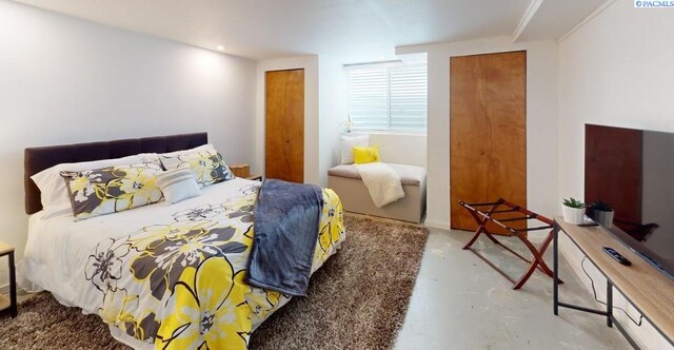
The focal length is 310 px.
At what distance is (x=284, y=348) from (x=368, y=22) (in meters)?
2.78

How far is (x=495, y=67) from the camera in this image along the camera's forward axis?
344cm

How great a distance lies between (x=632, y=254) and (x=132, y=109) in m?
4.16

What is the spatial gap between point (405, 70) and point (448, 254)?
3.07 m

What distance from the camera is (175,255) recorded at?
160 cm

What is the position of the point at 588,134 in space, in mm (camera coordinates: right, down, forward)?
(1749, -282, 2156)

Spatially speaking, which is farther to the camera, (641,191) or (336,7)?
(336,7)

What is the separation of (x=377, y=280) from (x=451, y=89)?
2411mm

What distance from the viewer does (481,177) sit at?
11.9ft

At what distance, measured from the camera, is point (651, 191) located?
1.45 meters

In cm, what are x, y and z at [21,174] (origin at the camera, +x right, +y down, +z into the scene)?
(-254, 0, 250)

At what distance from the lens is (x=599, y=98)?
230cm

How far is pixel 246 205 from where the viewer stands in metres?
2.51

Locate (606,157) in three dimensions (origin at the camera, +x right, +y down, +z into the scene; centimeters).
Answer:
(165, -11, 189)

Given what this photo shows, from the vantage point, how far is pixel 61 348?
179 centimetres

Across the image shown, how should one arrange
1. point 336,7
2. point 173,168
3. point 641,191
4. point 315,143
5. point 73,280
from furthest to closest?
point 315,143 > point 173,168 > point 336,7 > point 73,280 > point 641,191

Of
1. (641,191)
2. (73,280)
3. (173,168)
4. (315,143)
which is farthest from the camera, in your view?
(315,143)

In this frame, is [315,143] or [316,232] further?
[315,143]

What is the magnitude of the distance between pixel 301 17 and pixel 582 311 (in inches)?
125

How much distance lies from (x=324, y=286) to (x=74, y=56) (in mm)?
2968

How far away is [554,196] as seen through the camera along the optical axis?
334cm

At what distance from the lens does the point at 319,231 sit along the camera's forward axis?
2.56m

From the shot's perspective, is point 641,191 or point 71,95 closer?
point 641,191
